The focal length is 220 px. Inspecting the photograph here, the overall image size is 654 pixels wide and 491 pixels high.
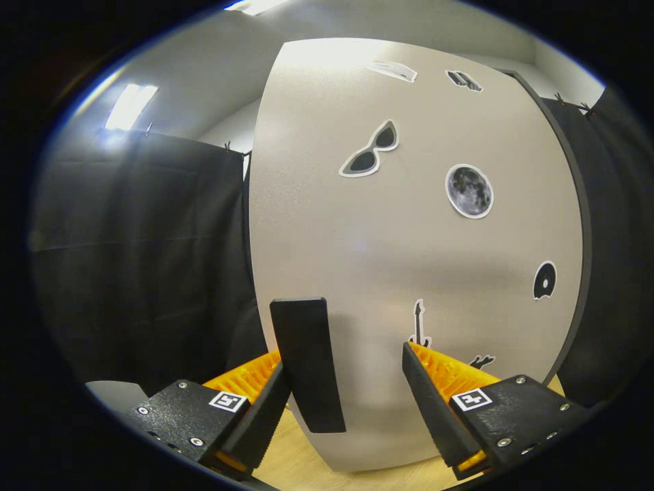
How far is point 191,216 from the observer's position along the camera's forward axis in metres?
0.851

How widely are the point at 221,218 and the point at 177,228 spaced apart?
0.794 feet

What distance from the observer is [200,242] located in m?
0.883

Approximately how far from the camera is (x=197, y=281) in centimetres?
84.7

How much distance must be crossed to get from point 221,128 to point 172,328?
1651 mm

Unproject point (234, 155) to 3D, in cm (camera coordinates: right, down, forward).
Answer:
(-51.9, -56.5, 105.7)

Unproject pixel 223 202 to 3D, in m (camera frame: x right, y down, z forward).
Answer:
(-0.511, -0.245, 1.001)

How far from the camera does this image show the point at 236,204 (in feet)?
3.505

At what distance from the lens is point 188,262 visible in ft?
2.699

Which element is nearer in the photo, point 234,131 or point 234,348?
point 234,348

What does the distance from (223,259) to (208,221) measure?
0.212 metres

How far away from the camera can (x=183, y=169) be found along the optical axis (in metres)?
0.796

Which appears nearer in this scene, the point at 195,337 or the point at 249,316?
the point at 195,337

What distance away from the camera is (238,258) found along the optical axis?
3.392ft

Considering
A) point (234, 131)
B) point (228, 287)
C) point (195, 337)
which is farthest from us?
point (234, 131)

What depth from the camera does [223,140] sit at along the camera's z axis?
1.367 metres

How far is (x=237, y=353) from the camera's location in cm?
89.3

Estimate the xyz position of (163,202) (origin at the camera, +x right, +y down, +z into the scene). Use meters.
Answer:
(-0.682, -0.207, 0.724)

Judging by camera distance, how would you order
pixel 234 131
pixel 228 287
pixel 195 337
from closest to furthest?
1. pixel 195 337
2. pixel 228 287
3. pixel 234 131

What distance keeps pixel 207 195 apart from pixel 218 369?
937 mm

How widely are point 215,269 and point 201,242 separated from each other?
153mm

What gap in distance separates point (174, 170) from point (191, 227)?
0.307 m

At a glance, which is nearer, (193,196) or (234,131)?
(193,196)
